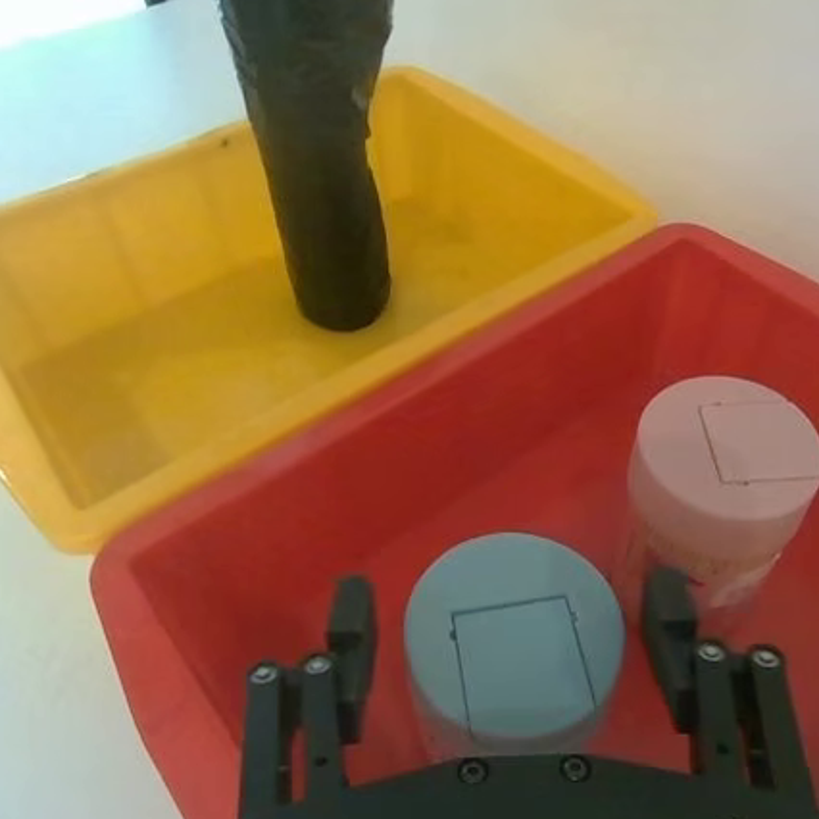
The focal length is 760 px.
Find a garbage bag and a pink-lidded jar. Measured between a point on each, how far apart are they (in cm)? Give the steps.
Garbage bag: at (308, 29), depth ≈ 23.0 cm
Pink-lidded jar: at (727, 458), depth ≈ 19.2 cm
Gap in the image plane ≈ 17.4 cm
Depth gap = 23.0 - 19.2 = 3.8 cm
Straight-line distance = √(gap in the image plane² + depth gap²) = √(17.4² + 3.8²) = 17.8 cm
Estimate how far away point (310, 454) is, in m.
0.215
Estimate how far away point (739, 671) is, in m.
0.146
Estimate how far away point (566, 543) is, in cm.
26.9
